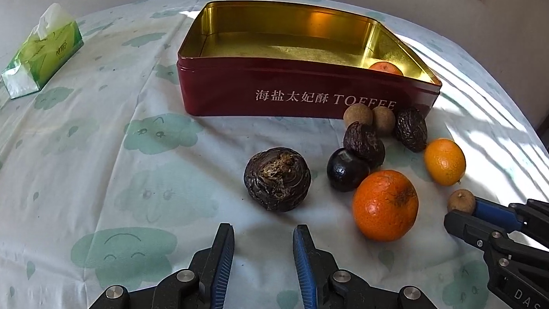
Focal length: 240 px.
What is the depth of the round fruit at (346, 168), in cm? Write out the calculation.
Actual span ≈ 2.4 cm
Edge pixels: (334, 188), (355, 155)
Apparent span = sqrt((355 - 334)^2 + (188 - 155)^2) = 39 px
Depth = focal length * actual span / apparent span = 240 * 2.4 / 39 = 14.8 cm
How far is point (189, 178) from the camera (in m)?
0.147
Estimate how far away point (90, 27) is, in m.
0.345
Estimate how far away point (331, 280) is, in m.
0.075
